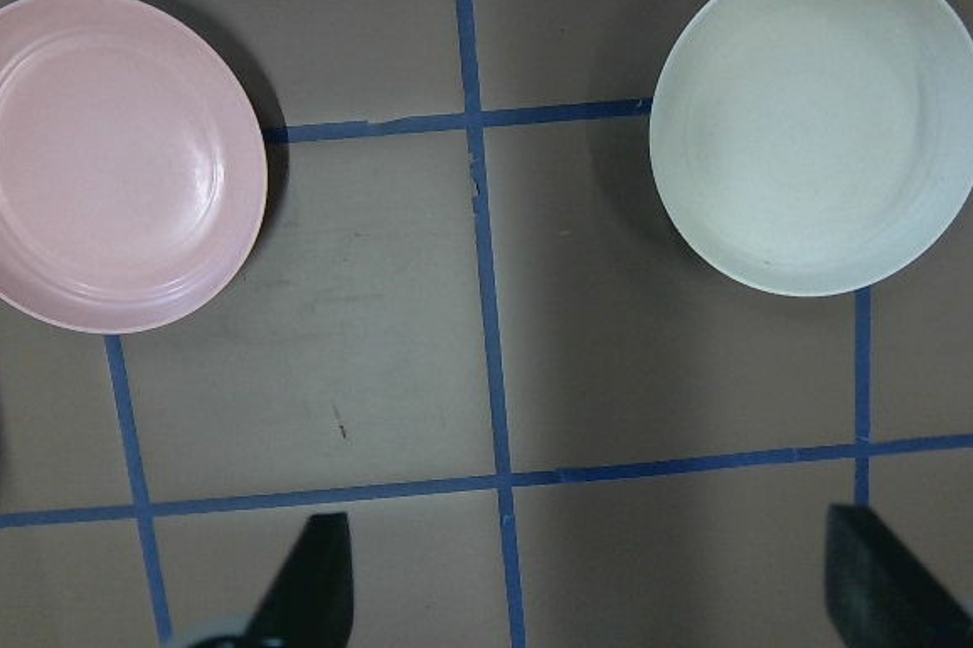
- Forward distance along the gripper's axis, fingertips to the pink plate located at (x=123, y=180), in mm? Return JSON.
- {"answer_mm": 324}
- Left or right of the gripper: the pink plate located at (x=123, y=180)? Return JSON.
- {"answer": "left"}
